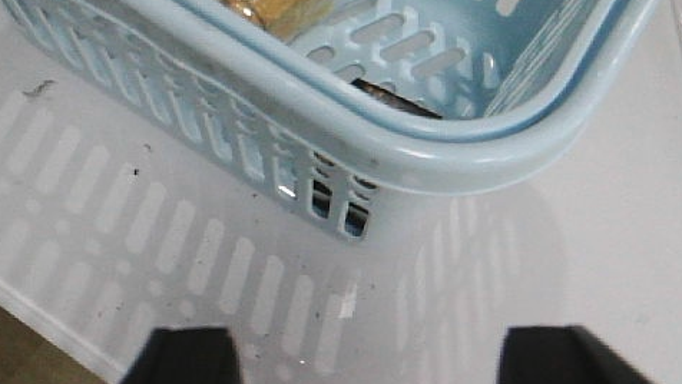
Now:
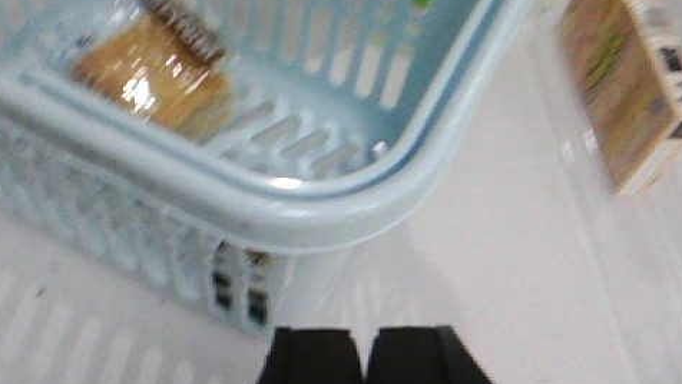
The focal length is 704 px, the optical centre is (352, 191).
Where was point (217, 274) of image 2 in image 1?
[316, 182]
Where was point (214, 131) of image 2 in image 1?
[314, 21]
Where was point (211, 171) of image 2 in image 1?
[341, 98]
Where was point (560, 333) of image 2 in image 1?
[660, 277]
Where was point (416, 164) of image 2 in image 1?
[569, 110]
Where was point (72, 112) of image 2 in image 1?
[194, 15]
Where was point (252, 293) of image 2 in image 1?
[352, 204]
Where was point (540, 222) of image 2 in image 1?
[655, 155]
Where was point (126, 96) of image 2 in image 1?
out of view
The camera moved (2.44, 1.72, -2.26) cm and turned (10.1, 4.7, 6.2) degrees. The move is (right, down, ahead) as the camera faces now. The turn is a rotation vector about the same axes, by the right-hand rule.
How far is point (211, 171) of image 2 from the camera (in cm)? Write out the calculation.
Same point in image 1: (341, 98)
Lens distortion: small
Without the rotation = (341, 98) rotated by (-10.1, -4.7, -6.2) degrees = (280, 227)
Shift in x = 280 - 211 = 69 px
Pixels from centre = 280 - 352 = -72 px
Depth = (focal length × move right - pixels from centre × move ahead) / shift = (704 × 2.44 - (-72) × (-2.26)) / 69 = (1717.76 - 162.72) / 69 = 1555.04 / 69 = 22.5 cm
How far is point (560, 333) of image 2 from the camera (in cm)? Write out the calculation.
Same point in image 1: (660, 277)
Lens distortion: small
Without the rotation = (660, 277) rotated by (-10.1, -4.7, -6.2) degrees = (616, 371)
Shift in x = 616 - 560 = 56 px
Pixels from centre = 616 - 352 = 264 px
Depth = (focal length × move right - pixels from centre × move ahead) / shift = (704 × 2.44 - 264 × (-2.26)) / 56 = (1717.76 - (-596.64)) / 56 = 2314.4 / 56 = 41.3 cm
